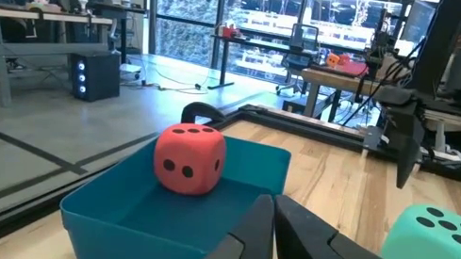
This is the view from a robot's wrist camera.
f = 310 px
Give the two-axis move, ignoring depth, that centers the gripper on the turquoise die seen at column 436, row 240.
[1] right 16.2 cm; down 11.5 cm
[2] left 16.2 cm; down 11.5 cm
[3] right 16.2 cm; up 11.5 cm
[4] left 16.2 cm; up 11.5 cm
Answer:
1
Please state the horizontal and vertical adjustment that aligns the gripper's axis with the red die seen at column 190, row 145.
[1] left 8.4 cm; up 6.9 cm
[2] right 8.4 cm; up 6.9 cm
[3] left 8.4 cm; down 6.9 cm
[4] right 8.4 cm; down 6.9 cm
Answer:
3
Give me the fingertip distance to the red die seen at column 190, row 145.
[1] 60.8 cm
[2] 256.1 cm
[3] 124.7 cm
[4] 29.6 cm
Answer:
4
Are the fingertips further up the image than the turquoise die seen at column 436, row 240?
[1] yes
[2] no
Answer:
1
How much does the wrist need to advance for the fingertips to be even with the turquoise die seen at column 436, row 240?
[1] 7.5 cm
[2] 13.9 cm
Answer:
2
